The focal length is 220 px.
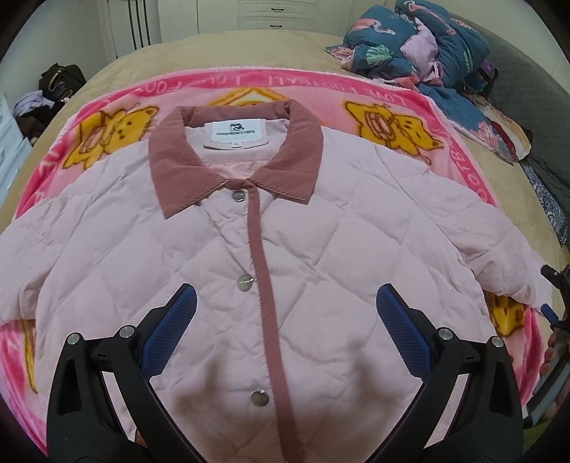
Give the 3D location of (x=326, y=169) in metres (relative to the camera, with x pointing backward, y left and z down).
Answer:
(-0.257, -0.051, -0.070)

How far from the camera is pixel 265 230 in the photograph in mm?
213

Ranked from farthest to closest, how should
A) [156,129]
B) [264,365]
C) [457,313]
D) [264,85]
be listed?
[264,85], [156,129], [457,313], [264,365]

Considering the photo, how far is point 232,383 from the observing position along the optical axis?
136 mm

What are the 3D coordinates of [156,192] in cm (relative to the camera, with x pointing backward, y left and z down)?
(-21.7, 14.5, -3.8)

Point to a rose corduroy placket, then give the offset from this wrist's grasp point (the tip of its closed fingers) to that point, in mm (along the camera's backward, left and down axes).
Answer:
(265, 285), offset (-55, 17, 16)

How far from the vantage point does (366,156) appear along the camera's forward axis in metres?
0.28

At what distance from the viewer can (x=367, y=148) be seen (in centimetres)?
28.8

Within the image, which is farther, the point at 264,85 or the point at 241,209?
the point at 264,85

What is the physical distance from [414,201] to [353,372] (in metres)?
0.21

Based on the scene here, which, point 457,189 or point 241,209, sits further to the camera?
point 457,189

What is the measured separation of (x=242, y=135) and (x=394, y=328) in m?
0.29

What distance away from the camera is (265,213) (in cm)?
22.3

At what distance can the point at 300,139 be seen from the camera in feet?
0.88

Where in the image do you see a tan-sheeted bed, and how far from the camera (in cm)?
(221,53), 61.9 cm

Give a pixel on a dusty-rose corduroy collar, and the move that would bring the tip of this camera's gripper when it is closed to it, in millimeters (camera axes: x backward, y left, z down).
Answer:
(286, 165), offset (-118, -2, -106)

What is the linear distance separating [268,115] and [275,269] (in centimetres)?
24.4

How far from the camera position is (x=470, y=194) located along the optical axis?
10.20 inches

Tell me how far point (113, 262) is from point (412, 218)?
1.093ft

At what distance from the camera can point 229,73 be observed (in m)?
0.43

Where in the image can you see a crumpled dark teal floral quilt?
(428, 46)
